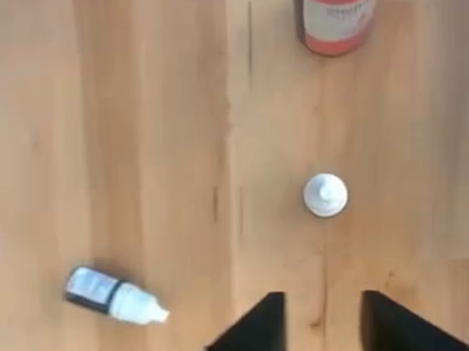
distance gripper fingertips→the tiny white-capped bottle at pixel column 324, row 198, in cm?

12.0 cm

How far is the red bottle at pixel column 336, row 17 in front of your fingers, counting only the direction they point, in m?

0.097 m

